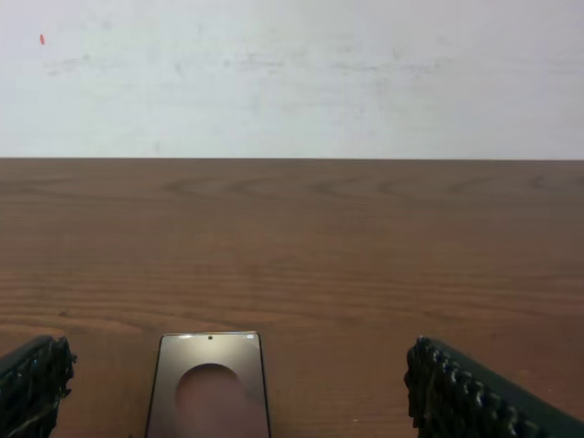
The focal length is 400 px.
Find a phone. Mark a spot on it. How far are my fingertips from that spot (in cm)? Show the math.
Where the fingertips would meet: at (236, 359), depth ≈ 9.5 cm
Phone: at (208, 396), depth ≈ 26.2 cm
Ahead = object depth − fingertip depth = 26.2 − 9.5 = 16.7 cm
Right of the fingertips ≈ -2.0 cm
Down from the fingertips ≈ 8.4 cm
Total distance = √(ahead² + right² + down²) = √(16.7² + (-2.0)² + 8.4²) = 18.8 cm
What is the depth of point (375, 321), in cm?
33.4
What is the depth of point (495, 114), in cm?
62.4
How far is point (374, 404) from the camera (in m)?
0.267
